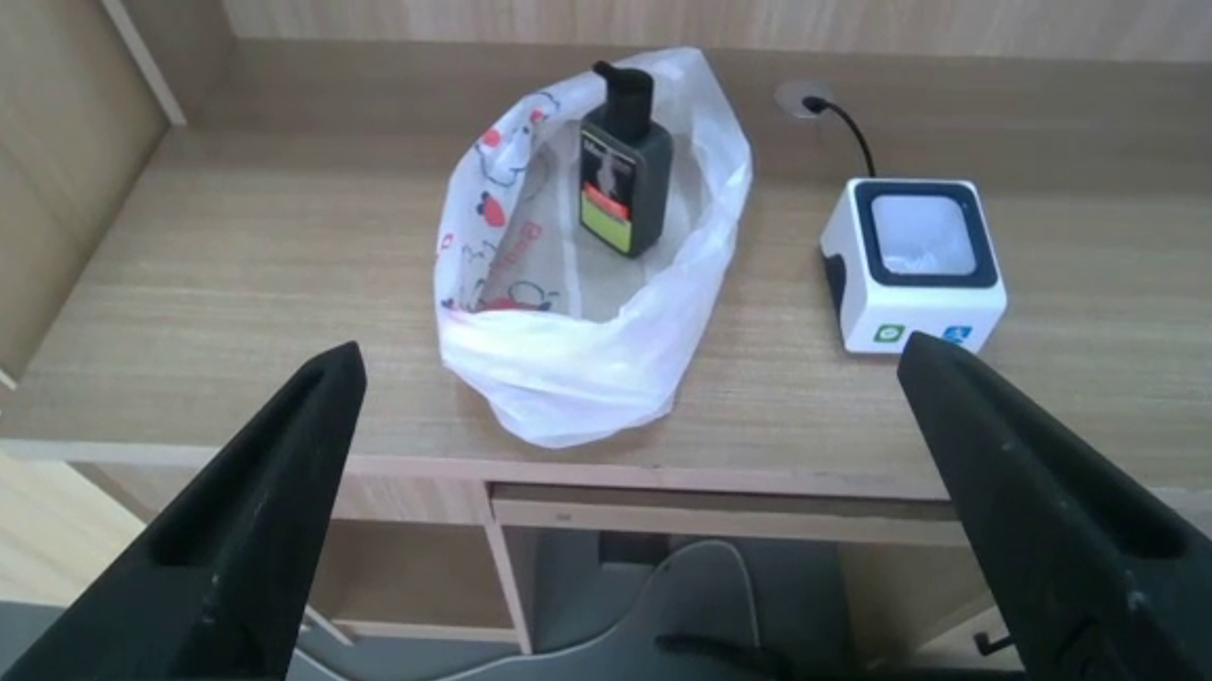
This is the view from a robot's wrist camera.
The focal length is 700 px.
From what you can see on screen, is the bag located at 572,322 up or down from the dark bottle located at 622,143?
down
The dark bottle located at 622,143 wider than 3.3 cm?
yes
